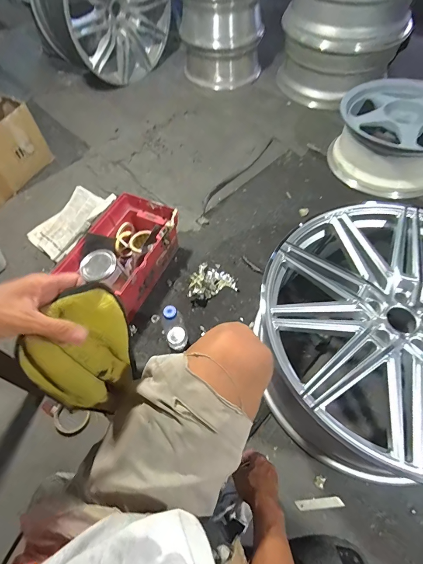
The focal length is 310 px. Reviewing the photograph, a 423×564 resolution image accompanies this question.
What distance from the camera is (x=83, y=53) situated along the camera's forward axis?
138.9cm

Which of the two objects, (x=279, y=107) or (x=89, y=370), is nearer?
(x=89, y=370)

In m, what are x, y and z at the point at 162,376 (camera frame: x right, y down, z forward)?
(-0.067, 0.130, 0.431)

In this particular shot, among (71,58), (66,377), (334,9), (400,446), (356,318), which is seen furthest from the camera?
(71,58)

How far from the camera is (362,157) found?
1149 mm

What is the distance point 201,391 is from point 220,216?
0.824 meters

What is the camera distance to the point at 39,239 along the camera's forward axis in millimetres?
1088

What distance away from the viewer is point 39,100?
5.351 feet

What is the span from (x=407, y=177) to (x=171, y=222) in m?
0.862

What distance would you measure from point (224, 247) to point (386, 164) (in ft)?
2.153

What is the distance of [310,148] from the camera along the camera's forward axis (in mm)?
1274

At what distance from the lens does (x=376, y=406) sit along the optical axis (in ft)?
2.489

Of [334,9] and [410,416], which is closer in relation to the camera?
[410,416]

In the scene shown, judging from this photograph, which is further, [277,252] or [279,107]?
[279,107]

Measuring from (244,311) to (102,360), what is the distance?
1.752ft

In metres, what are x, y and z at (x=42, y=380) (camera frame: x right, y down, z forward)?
(-0.218, 0.127, 0.406)

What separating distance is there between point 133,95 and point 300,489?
1.776 meters

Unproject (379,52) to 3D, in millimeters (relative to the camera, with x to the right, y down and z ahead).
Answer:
(697, -952, 1305)

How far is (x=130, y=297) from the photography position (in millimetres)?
856

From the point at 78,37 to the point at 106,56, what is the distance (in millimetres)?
155

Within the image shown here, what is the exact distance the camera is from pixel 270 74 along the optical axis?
1.612 m

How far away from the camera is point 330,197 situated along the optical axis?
3.976 ft

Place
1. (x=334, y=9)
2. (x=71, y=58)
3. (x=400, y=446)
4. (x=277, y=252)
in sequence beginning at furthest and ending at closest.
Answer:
1. (x=71, y=58)
2. (x=334, y=9)
3. (x=277, y=252)
4. (x=400, y=446)
